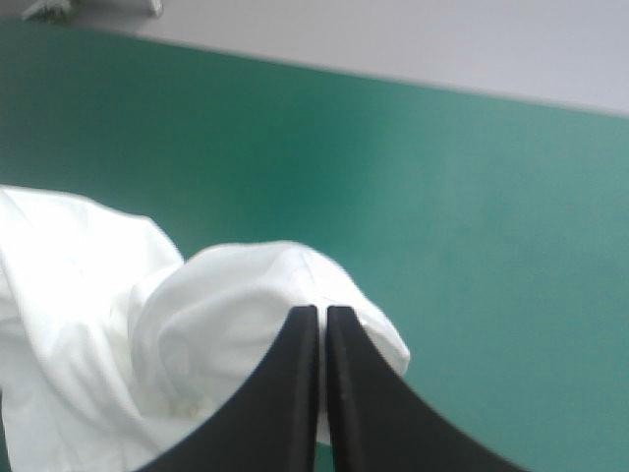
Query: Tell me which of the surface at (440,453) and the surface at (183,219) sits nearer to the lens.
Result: The surface at (440,453)
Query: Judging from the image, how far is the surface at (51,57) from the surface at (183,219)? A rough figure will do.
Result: 47 cm
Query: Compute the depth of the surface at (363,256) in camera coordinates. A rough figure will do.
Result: 51 cm
